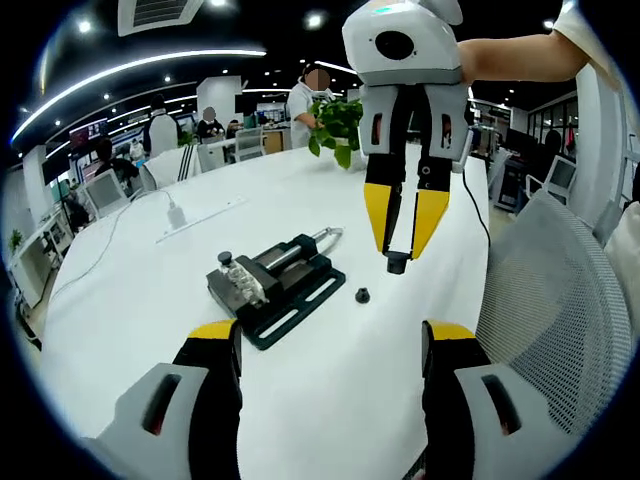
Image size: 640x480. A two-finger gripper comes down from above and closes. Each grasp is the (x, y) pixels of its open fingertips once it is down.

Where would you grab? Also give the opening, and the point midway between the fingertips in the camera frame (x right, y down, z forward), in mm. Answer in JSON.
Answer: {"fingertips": [[339, 299], [385, 296]], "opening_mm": 59, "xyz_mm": [44, 79, 251]}

